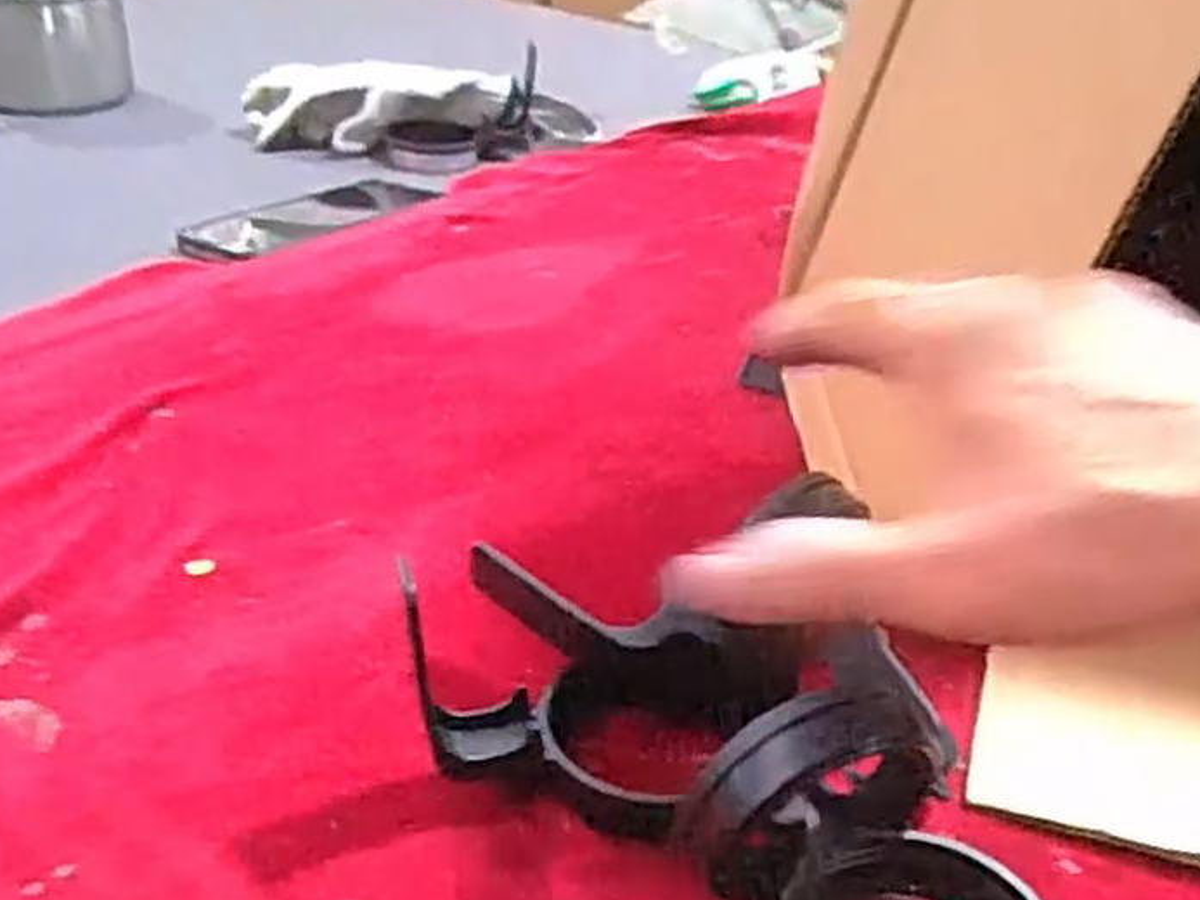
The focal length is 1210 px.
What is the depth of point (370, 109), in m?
0.893
